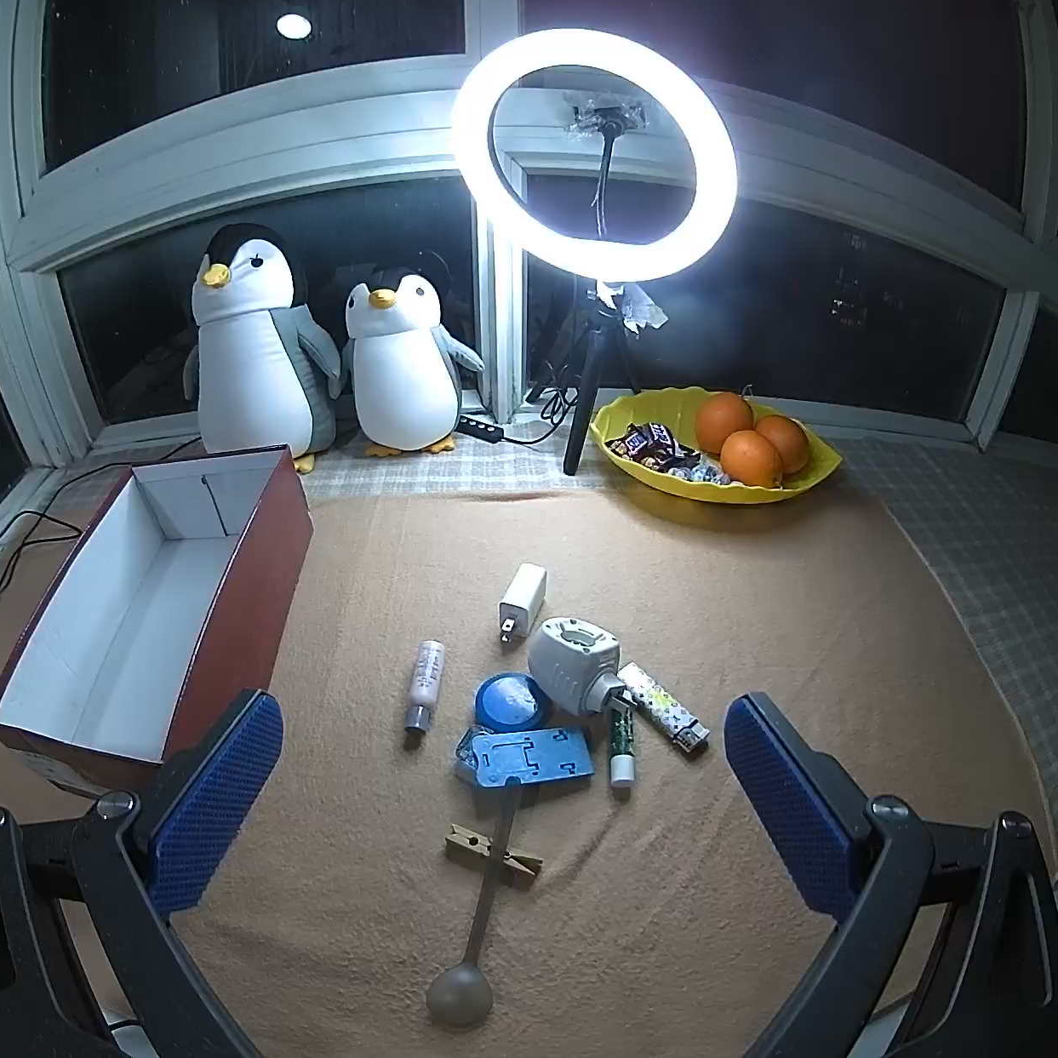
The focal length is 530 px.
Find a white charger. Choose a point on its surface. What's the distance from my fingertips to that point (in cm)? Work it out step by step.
Where the fingertips would meet: at (506, 687), depth ≈ 12.9 cm
White charger: at (525, 595), depth ≈ 40.4 cm
Forward = object depth − fingertip depth = 40.4 − 12.9 = 27.5 cm
Right of the fingertips ≈ 1.7 cm
Down from the fingertips ≈ 0.5 cm
Distance = √(forward² + right² + down²) = √(27.5² + 1.7² + 0.5²) = 27.6 cm
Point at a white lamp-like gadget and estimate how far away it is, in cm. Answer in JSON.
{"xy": [601, 260], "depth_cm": 45.2}
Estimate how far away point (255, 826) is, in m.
0.290
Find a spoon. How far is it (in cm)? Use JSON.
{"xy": [468, 994], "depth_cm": 20.6}
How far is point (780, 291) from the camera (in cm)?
58.8
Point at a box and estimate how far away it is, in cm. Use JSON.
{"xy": [161, 618], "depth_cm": 42.2}
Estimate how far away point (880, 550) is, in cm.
48.2
